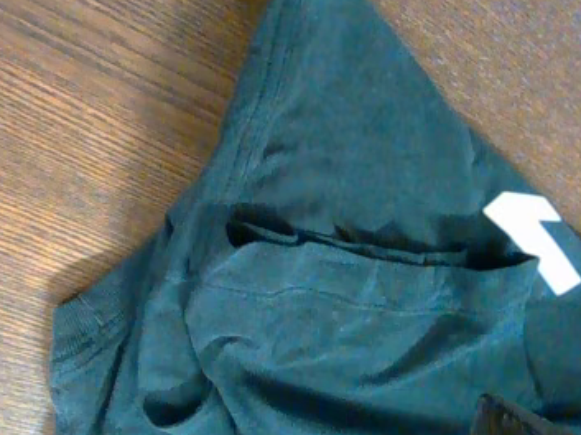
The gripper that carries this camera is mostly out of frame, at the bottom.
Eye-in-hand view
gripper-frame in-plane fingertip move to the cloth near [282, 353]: Right: 0.030 metres and down: 0.079 metres.
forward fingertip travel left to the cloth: 0.120 metres.
